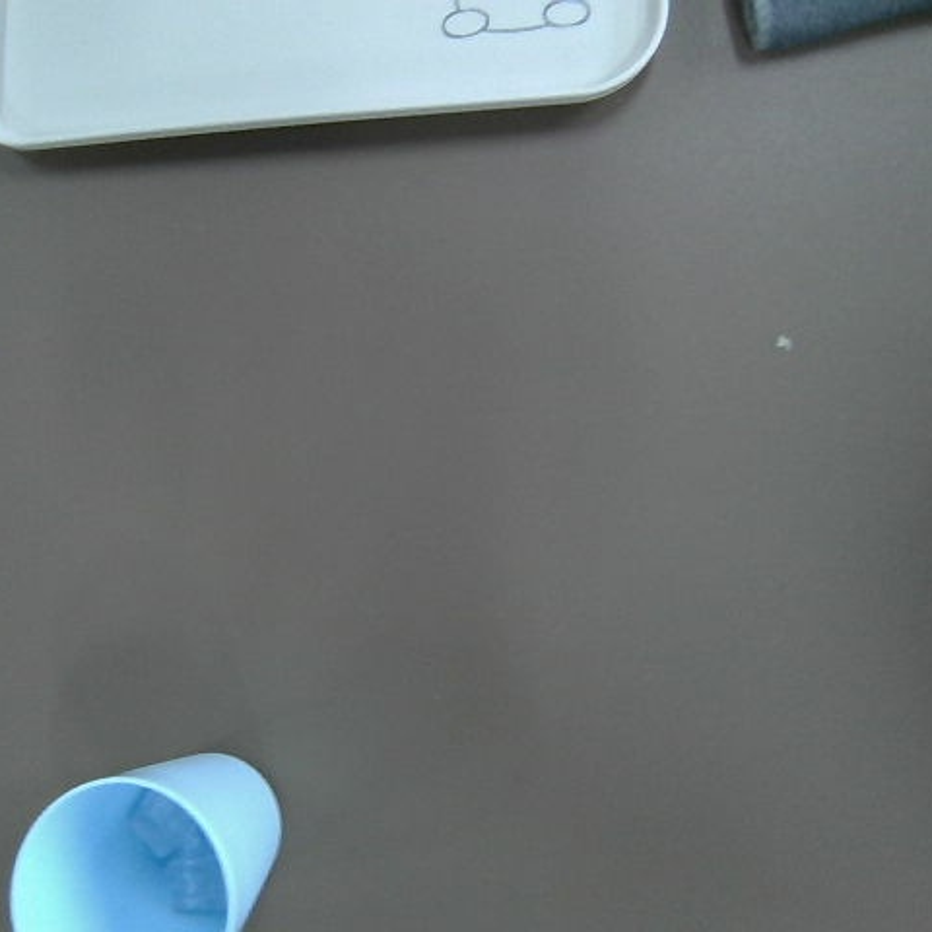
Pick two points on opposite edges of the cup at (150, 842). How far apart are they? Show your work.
Physical size ≈ 9.4 cm
Endpoints: (22, 842), (280, 842)
Size in pixels = 280 − 22 = 258 px
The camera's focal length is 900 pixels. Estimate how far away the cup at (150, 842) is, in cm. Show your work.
Depth = focal length × physical size / size in pixels = 900 × 9.4 / 258 = 32.8 cm
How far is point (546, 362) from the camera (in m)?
0.355
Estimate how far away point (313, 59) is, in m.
0.382
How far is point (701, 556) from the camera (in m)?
0.338
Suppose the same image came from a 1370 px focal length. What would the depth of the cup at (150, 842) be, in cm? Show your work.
Depth = focal length × physical size / size in pixels = 1370 × 9.4 / 258 = 49.9 cm
